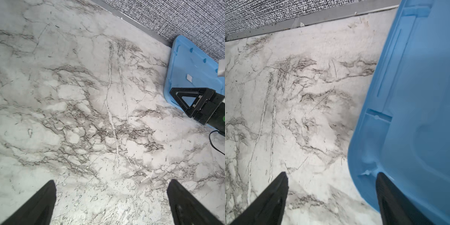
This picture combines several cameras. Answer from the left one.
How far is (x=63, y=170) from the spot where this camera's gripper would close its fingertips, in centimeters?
20.0

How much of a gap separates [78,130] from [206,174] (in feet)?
1.44

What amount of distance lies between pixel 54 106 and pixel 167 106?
1.056ft

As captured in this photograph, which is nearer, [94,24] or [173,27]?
[94,24]

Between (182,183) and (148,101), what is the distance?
24.8 cm

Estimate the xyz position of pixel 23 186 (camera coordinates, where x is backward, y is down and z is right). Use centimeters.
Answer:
(-22.6, 12.7, -16.4)

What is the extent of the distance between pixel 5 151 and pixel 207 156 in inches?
22.10

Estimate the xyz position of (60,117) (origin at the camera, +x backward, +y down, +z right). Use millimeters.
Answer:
(-269, 10, -111)

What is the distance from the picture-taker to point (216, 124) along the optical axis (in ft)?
0.90

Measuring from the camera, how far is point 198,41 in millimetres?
457

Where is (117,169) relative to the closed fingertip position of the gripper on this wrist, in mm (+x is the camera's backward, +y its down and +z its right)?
(-207, 75, 13)

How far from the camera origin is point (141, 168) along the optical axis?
0.33 metres

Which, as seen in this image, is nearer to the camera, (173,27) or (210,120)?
(210,120)

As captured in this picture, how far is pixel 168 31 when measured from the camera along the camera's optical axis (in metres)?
0.44

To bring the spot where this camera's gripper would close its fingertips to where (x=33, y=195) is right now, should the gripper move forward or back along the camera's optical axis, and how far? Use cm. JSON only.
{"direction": "back", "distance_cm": 2.0}

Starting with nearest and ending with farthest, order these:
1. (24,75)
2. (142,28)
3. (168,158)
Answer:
1. (24,75)
2. (168,158)
3. (142,28)

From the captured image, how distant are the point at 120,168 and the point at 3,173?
231mm

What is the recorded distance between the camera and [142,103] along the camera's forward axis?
14.10 inches

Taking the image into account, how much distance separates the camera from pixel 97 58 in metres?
0.33

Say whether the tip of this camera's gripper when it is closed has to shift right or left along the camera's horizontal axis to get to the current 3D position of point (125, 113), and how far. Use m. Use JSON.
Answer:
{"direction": "right", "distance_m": 0.037}

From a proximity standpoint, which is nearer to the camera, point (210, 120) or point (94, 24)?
point (210, 120)

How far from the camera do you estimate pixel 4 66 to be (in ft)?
0.80

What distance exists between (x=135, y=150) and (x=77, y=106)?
0.18 meters

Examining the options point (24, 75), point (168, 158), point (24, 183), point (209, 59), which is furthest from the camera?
point (209, 59)

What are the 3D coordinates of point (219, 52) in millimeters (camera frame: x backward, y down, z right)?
(-484, -212, 404)

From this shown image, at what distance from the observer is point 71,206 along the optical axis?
251 millimetres

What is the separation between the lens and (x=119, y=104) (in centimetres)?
32.9
